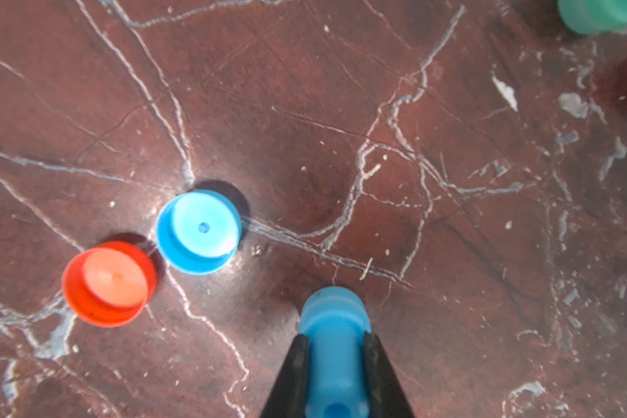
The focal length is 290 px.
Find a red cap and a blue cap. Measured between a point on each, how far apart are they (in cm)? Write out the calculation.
Red cap: pixel (108, 278), depth ≈ 10.0 cm
Blue cap: pixel (199, 219), depth ≈ 10.0 cm
Difference across the image ≈ 3.7 cm
Depth difference = 10.0 − 10.0 = 0.0 cm
Straight-line distance = √(difference across the image² + depth difference²) = √(3.7² + 0.0²) = 3.7 cm
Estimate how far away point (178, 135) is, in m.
0.097
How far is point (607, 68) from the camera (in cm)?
10.6
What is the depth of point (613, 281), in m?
0.123
